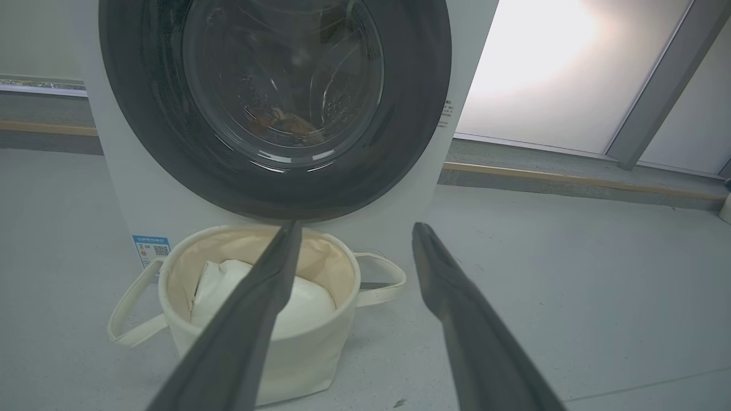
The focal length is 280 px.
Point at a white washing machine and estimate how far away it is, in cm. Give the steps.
Location: (277, 104)
Edge pixels: (99, 132), (453, 132)
Span in the image = 453 - 99 = 354 px
Actual span: about 59.2 cm
Depth = focal length * actual span / span in the image = 280 * 59.2 / 354 = 46.8 cm
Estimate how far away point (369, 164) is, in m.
0.495
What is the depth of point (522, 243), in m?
1.031
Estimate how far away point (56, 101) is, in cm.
105.1
